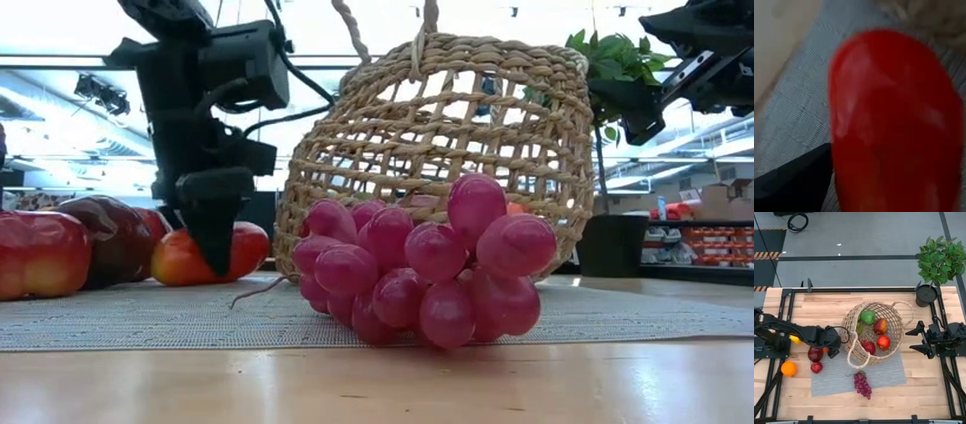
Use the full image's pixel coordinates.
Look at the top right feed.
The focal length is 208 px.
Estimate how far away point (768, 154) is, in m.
0.145
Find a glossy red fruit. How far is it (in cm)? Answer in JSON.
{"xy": [896, 96], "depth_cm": 9.3}
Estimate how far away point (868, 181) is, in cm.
9.6
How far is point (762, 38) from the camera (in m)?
0.142
